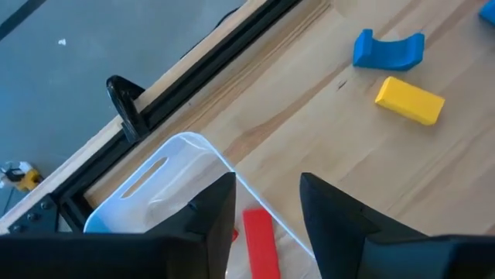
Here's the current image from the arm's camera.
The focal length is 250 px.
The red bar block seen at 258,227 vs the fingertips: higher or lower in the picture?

In the picture, the red bar block seen at 258,227 appears lower than the fingertips.

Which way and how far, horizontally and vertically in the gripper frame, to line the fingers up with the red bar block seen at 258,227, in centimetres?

Go 0.1 centimetres left and 11.9 centimetres down.

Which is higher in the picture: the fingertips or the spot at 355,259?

In the picture, the fingertips appear higher than the spot at 355,259.

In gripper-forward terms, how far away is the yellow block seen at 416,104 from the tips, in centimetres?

About 16.4 centimetres.

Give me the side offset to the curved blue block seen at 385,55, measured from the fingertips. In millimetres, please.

That's 139 millimetres right.

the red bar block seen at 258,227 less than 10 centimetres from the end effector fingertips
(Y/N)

N

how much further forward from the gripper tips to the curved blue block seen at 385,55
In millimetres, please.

Roughly 193 millimetres.

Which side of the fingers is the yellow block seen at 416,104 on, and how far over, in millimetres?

About 166 millimetres right.

